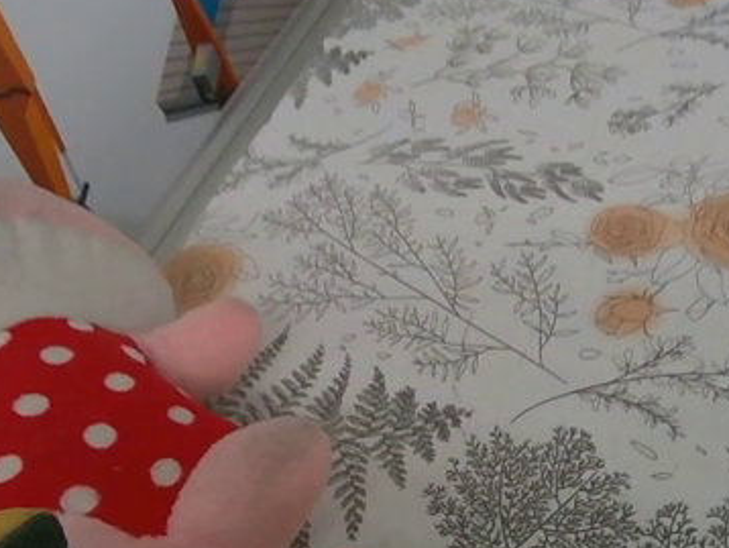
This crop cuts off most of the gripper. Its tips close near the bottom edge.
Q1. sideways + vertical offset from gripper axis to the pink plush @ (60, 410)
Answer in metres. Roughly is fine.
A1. 0.10 metres left / 0.06 metres down

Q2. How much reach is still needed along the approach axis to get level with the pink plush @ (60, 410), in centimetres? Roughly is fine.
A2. 10 centimetres

